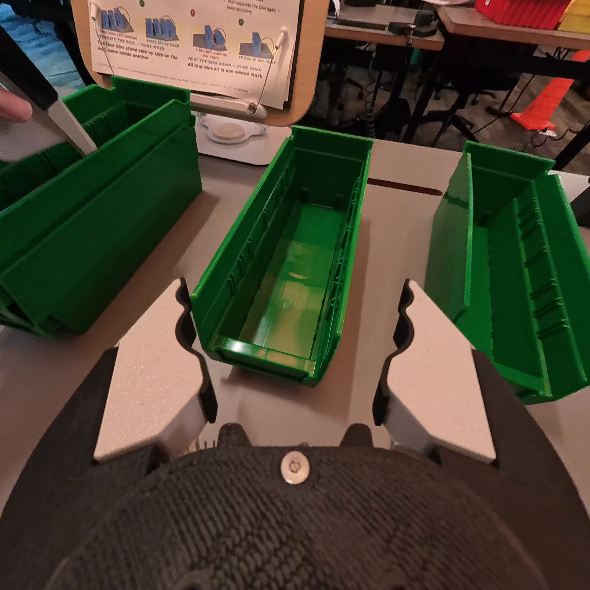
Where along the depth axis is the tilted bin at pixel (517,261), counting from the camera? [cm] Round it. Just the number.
29

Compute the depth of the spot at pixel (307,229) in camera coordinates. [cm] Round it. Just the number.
36

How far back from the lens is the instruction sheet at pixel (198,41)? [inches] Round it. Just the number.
13

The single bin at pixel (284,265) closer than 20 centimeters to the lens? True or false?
False

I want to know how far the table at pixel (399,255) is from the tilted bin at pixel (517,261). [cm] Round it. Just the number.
13

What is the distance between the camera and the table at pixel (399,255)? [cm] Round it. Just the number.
34

